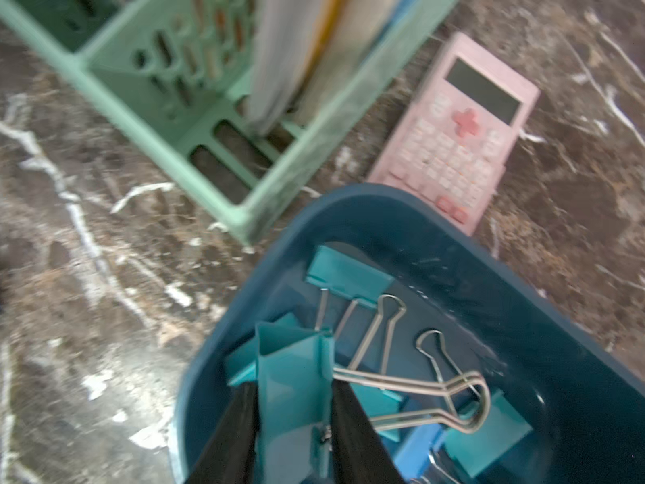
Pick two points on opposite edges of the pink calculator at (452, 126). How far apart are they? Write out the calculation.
True size ~ 7.9 cm
Opposite edges: (411, 105), (507, 156)
Size in pixels = sqrt((507 - 411)**2 + (156 - 105)**2) = 109 px
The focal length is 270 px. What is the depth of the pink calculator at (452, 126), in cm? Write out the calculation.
Depth = focal length * true size / size in pixels = 270 * 7.9 / 109 = 19.6 cm
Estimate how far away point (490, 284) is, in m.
0.141
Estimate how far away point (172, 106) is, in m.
0.157
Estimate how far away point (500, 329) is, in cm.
17.5
